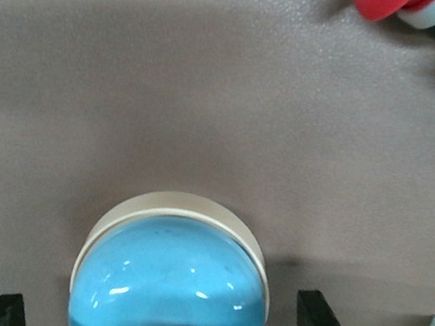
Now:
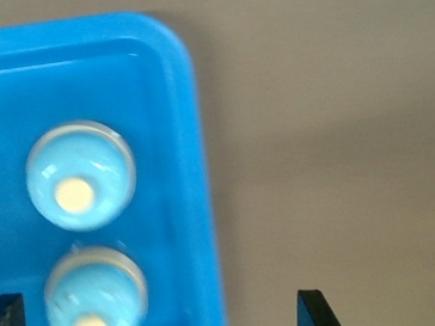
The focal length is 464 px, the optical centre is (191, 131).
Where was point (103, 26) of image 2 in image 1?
out of view
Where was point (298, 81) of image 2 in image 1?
out of view
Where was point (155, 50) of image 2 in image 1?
out of view
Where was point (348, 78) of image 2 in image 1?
out of view
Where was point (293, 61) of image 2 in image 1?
out of view
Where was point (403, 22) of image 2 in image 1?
out of view
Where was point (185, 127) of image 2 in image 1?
out of view
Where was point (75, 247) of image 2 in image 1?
out of view
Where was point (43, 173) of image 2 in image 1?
out of view
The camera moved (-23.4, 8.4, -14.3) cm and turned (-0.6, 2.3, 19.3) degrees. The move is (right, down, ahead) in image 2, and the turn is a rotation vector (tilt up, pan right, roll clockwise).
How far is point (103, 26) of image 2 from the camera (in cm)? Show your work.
In image 1: out of view, so can't triangulate
Depth ≈ 23.9 cm
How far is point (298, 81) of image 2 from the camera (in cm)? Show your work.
In image 1: out of view, so can't triangulate
Depth ≈ 28.9 cm
